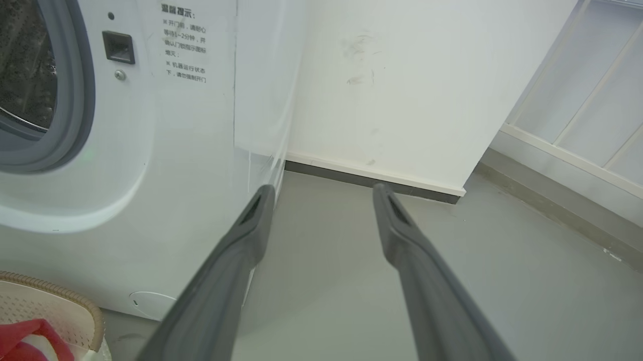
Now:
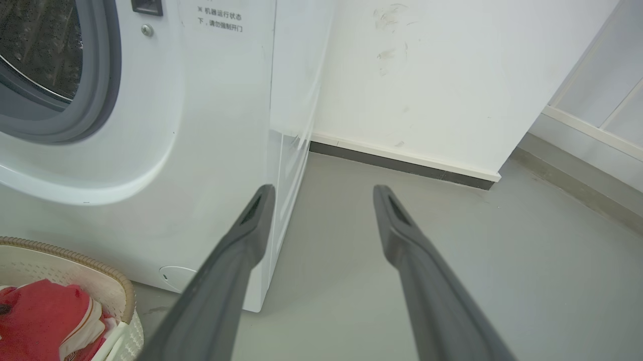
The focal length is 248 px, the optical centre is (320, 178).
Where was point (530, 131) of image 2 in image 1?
[491, 147]
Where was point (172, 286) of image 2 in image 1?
[142, 312]
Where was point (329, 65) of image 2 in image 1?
[302, 90]
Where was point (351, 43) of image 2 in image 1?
[322, 70]
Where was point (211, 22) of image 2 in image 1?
[178, 73]
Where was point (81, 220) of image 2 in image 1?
[50, 247]
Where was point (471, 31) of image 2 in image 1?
[431, 60]
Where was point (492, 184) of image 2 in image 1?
[458, 199]
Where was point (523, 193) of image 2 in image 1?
[487, 206]
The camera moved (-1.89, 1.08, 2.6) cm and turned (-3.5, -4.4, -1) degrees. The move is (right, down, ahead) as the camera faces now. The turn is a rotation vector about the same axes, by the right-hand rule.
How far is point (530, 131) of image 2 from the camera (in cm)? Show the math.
In image 1: (491, 147)
Lens distortion: small
With the camera's turn undone = (491, 147) rotated by (3.5, 4.4, 1) degrees = (523, 133)
Shift in x = 523 - 530 = -7 px, too small to triangulate
Depth by eye ~ 125.0 cm
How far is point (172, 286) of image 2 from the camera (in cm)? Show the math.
In image 1: (142, 312)
Lens distortion: small
With the camera's turn undone = (142, 312) rotated by (3.5, 4.4, 1) degrees = (172, 284)
Shift in y = 284 - 286 = -2 px, too small to triangulate
Depth by eye ~ 42.3 cm
